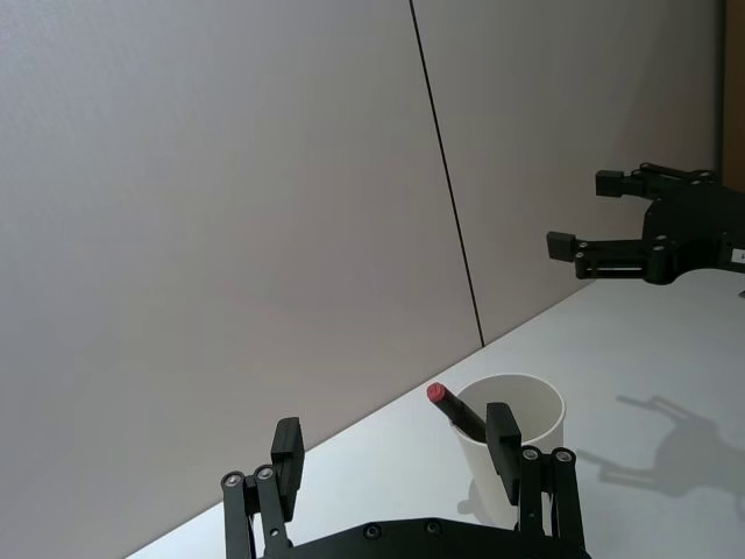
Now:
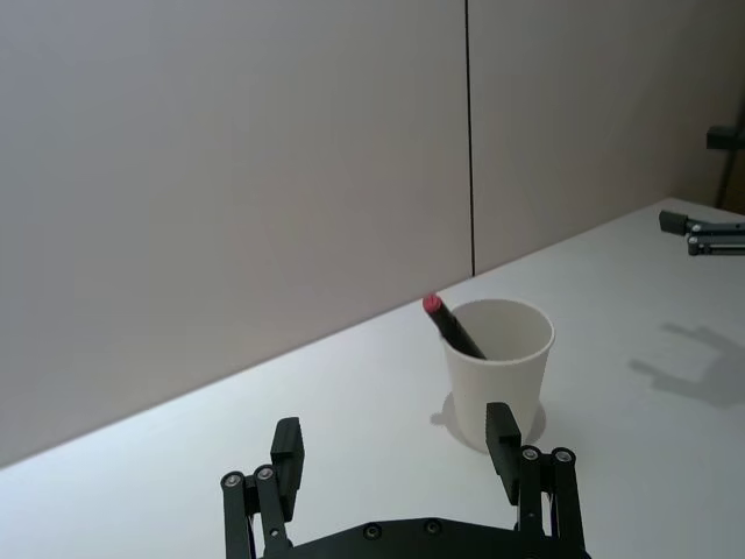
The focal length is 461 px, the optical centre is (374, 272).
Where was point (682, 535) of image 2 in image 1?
out of view
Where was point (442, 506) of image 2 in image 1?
out of view
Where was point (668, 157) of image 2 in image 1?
hidden
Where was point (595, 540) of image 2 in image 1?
out of view
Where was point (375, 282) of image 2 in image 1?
[384, 366]
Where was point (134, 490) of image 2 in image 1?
out of view
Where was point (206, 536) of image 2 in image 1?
out of view
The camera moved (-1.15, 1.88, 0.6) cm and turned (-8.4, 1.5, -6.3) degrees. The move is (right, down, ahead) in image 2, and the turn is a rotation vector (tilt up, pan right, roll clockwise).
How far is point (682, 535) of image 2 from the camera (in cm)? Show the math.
Match in image 1: out of view, so can't triangulate
Estimated depth ≈ 32.7 cm
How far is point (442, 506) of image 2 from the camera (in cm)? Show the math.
Match in image 1: out of view, so can't triangulate
Estimated depth ≈ 36.7 cm
